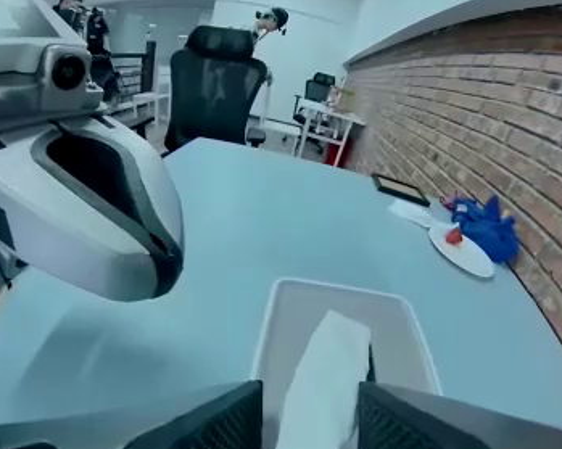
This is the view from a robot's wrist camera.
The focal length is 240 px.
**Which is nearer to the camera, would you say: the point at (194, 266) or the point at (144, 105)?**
The point at (194, 266) and the point at (144, 105) differ in depth, and the closer of them is the point at (194, 266).

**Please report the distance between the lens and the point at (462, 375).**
The point at (462, 375) sits 18.4 centimeters from the camera.

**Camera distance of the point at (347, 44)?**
The camera depth at the point at (347, 44) is 347.7 centimeters.

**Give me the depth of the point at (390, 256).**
In camera coordinates, the point at (390, 256) has a depth of 34.8 centimeters.

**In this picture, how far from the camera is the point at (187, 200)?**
Seen from the camera, the point at (187, 200) lies at a depth of 37.6 centimeters.

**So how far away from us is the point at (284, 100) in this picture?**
The point at (284, 100) lies at roughly 389.4 centimeters from the camera.

